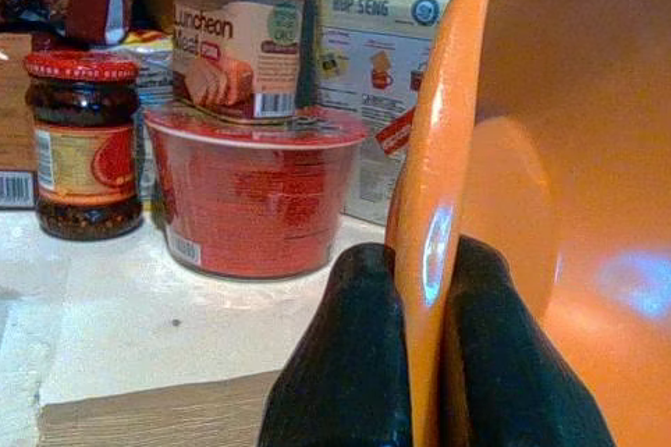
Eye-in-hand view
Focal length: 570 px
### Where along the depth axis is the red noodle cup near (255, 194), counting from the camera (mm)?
297 millimeters, roughly.

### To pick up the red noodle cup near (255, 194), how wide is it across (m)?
It measures about 0.102 meters.

